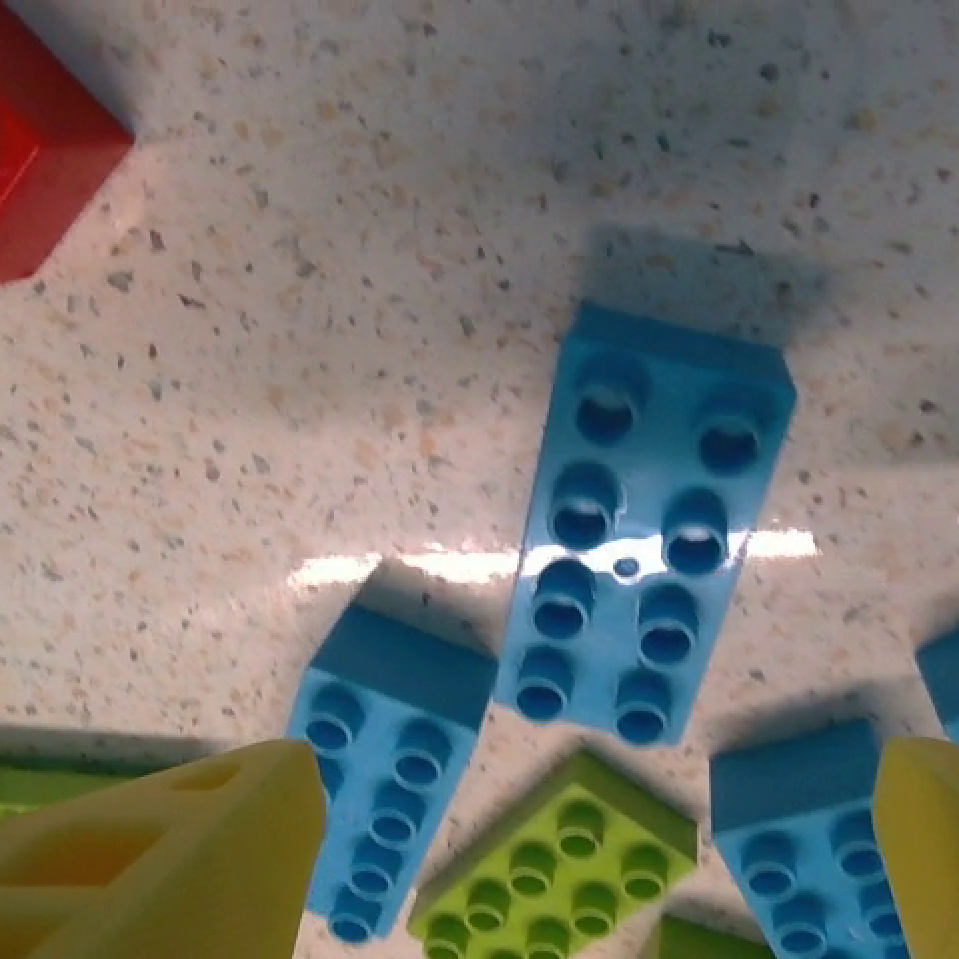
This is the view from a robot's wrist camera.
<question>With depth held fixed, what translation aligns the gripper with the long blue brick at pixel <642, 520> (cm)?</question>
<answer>You point straight at the long blue brick at pixel <642, 520> after moving 0.7 cm right and 1.8 cm up.</answer>
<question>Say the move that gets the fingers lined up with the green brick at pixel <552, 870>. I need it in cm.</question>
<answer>You point straight at the green brick at pixel <552, 870> after moving 0.8 cm left and 6.6 cm down.</answer>
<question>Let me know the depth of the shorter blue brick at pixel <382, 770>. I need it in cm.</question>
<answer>The shorter blue brick at pixel <382, 770> sits 13.9 cm from the camera.</answer>
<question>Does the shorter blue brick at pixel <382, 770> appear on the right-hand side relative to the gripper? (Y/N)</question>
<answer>N.</answer>
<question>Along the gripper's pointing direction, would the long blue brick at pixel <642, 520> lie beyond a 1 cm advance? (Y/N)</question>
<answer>Y.</answer>
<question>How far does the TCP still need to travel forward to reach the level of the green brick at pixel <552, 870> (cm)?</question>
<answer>To be level with the green brick at pixel <552, 870>, the gripper must still advance 3.8 cm.</answer>
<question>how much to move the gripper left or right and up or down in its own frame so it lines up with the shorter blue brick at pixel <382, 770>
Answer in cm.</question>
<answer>The sideways and vertical offset from the gripper's axis to the shorter blue brick at pixel <382, 770> is 3.7 cm left and 3.4 cm down.</answer>
